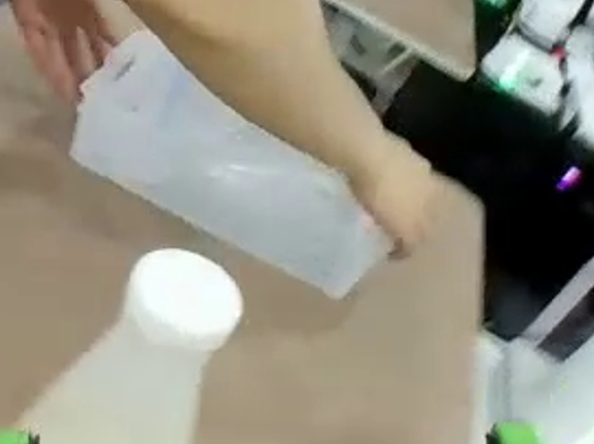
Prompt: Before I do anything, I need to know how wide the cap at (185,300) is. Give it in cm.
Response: 5.2 cm

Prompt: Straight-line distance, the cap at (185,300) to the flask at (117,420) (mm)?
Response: 77 mm

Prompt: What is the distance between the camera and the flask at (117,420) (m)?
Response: 0.376 m

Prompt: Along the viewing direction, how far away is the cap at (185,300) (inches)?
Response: 13.8 in

